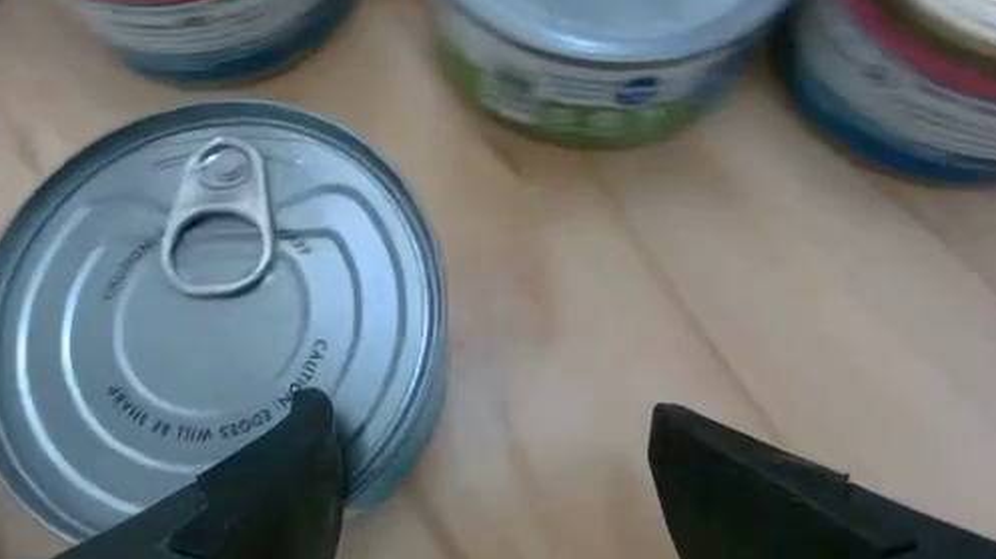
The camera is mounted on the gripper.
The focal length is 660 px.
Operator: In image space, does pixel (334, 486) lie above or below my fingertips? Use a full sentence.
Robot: In the picture, pixel (334, 486) is below the fingertips.
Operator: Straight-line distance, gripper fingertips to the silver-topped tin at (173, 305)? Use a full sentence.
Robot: The silver-topped tin at (173, 305) is located 6.0 cm from the end effector's fingertips.
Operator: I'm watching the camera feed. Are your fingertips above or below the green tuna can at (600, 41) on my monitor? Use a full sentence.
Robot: The fingertips appear below the green tuna can at (600, 41) in the picture.
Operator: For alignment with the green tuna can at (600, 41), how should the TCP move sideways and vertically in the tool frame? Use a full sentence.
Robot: Before approaching the green tuna can at (600, 41), the arm must first move 1.9 cm right and 6.1 cm up.
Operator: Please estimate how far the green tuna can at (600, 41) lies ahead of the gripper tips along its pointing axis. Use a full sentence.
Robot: In the gripper's forward direction, the gap from the tips to the green tuna can at (600, 41) measures 3.7 cm.
